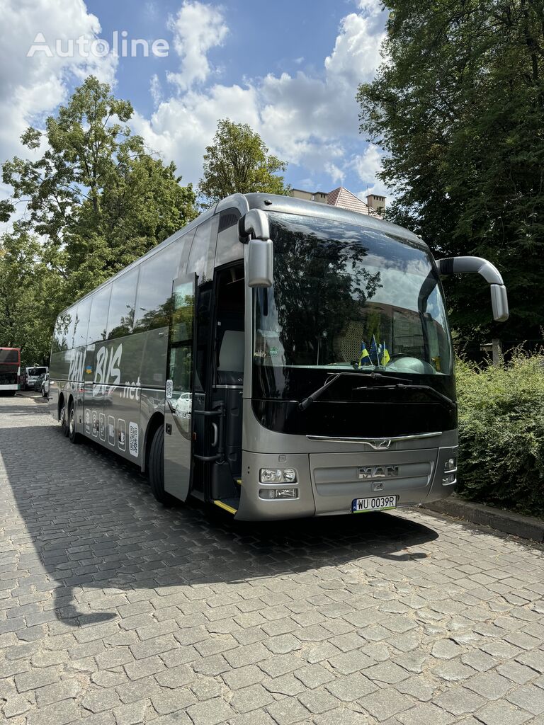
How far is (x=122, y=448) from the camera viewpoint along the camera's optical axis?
8.67 metres

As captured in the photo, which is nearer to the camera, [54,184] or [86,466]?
[86,466]

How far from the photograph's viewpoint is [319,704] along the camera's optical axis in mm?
2809

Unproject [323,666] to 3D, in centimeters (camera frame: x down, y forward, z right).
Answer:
(181, 316, 31)

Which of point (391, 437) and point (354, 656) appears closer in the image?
point (354, 656)

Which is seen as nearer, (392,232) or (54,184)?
(392,232)

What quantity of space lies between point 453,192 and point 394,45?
8502 millimetres

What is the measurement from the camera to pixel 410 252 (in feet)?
19.2

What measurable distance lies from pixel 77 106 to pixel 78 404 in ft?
63.3

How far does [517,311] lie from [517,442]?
12.4 metres

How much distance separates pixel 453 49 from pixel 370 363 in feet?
59.1

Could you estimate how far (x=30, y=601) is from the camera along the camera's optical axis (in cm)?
412

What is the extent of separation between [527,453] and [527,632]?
2639 mm

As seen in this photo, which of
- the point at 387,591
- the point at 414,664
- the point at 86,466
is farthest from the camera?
the point at 86,466

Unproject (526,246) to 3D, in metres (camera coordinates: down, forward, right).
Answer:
(-3.53, 16.08, 7.71)

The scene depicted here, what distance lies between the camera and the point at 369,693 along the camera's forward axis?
2.90 meters

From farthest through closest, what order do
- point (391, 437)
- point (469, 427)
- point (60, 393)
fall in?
point (60, 393)
point (469, 427)
point (391, 437)

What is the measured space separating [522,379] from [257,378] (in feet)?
13.5

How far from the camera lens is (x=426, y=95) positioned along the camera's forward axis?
19453 millimetres

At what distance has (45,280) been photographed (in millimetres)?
24047

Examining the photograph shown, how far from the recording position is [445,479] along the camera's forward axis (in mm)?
5668

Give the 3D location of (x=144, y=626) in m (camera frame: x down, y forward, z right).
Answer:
(1.83, 3.69, -0.89)

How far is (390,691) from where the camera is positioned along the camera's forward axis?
2.91 meters
